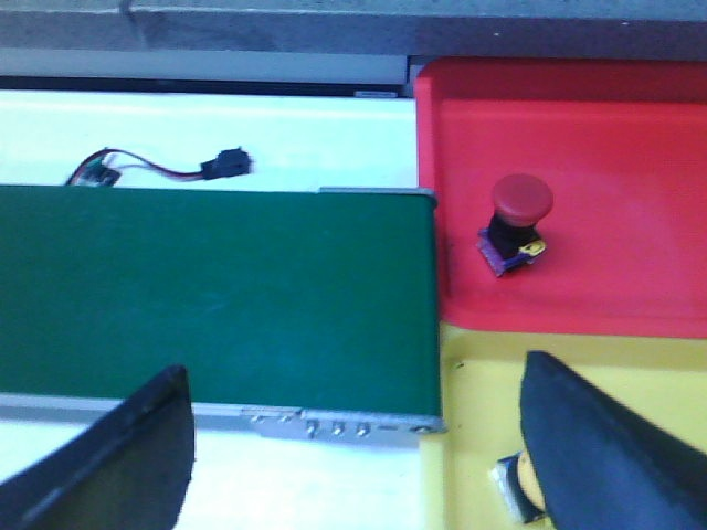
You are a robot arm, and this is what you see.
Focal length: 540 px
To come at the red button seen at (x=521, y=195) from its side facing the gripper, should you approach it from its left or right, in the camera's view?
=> left
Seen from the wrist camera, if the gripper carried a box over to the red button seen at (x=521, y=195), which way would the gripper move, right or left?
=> right
